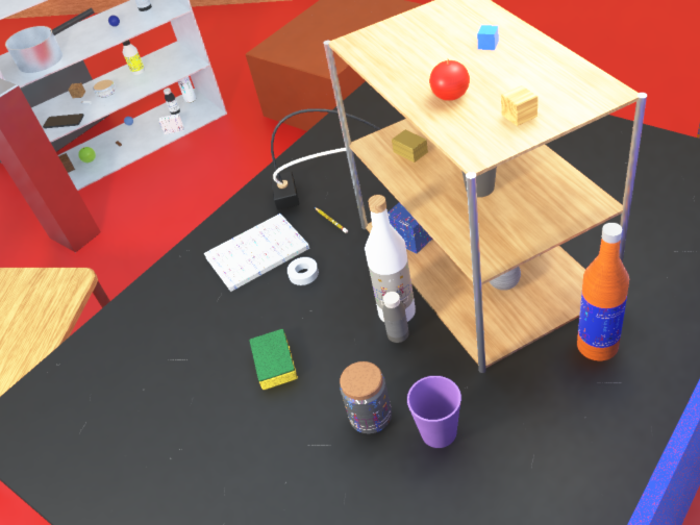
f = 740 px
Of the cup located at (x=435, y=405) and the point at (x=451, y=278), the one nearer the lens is the cup located at (x=435, y=405).
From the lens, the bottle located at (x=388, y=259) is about 1.35m away.
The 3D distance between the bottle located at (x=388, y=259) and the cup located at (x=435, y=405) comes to 0.28m.
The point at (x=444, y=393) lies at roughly 1.27m from the camera.
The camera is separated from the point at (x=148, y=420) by 1.42m.
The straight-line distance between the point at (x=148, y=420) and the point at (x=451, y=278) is 0.66m.
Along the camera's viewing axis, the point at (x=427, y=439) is 1.26m out.
